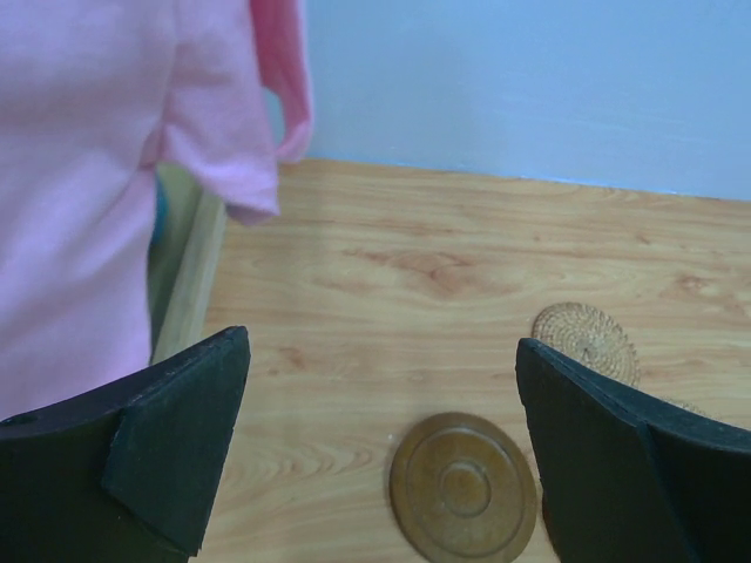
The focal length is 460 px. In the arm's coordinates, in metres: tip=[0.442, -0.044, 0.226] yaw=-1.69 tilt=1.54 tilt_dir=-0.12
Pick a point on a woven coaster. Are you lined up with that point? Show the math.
Woven coaster: pixel (577, 329)
Where the gripper would land if it went straight down: (319, 499)
Error right in the image ≈ 0.232 m
Error up in the image ≈ 0.170 m
Image right, in the arm's axes = (cos(yaw), sin(yaw)) = (cos(-1.69), sin(-1.69)) = (-0.119, -0.993)
Image up, in the arm's axes = (-sin(yaw), cos(yaw)) = (0.993, -0.119)
Move = error right × image right + error up × image up = 0.232 × (-0.119, -0.993) + 0.170 × (0.993, -0.119) = (0.141, -0.251) m
Goal = tip + move = (0.442, -0.044) + (0.141, -0.251) = (0.583, -0.295) m
Length of the move = √(0.141² + (-0.251)²) = 0.288 m
Lined up (within 0.02 m)? 0.288 ≥ 0.02, so no
